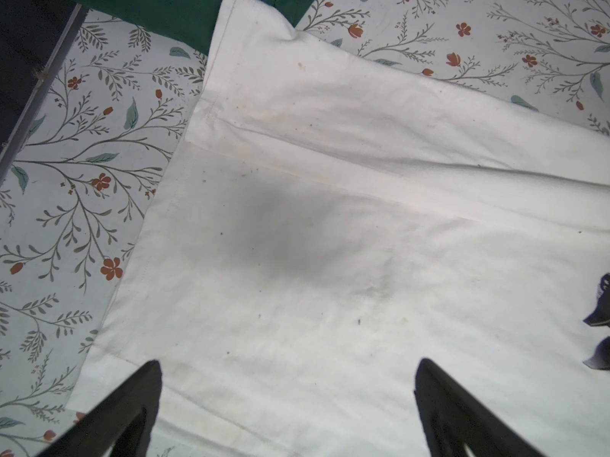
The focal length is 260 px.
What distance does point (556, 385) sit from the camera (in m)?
0.218

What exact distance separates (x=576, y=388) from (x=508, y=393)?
0.180 feet

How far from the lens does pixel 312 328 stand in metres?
0.210

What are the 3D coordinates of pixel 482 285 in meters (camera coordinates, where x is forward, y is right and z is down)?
(0.230, 0.150, 0.045)

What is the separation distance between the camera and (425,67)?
0.906ft

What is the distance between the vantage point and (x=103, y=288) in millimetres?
203

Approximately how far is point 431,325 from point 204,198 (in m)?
0.218

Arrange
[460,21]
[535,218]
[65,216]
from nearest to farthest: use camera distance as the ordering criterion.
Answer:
1. [65,216]
2. [535,218]
3. [460,21]

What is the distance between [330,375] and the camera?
0.204m

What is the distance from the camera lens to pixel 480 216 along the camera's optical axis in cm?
24.1

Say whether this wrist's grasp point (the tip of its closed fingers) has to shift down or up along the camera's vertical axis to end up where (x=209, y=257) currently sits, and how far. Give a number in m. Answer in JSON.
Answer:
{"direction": "up", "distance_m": 0.028}

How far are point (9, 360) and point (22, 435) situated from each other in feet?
0.172

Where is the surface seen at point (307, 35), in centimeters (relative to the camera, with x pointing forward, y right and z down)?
(24.0, 0.1, -16.9)

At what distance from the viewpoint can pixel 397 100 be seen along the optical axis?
25.8 centimetres

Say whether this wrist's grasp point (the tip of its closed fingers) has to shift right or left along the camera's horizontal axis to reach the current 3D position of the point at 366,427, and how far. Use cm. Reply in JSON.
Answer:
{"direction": "right", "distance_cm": 5.4}

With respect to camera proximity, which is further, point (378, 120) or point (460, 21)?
point (460, 21)

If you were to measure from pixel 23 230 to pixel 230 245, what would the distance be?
0.181 metres

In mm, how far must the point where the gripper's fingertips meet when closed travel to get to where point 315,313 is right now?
121

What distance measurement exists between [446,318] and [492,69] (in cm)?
24.5

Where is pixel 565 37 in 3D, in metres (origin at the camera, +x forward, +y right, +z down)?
(0.297, 0.278, -0.192)

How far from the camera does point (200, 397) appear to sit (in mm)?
193

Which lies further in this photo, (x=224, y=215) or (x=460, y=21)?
(x=460, y=21)

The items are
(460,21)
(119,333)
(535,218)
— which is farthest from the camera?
(460,21)

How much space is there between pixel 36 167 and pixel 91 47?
12.8 cm

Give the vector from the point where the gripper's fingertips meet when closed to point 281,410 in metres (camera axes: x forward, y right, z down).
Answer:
(0.102, -0.011, 0.080)

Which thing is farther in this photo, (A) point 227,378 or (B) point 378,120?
(B) point 378,120

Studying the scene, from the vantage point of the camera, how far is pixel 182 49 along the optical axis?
25.7cm
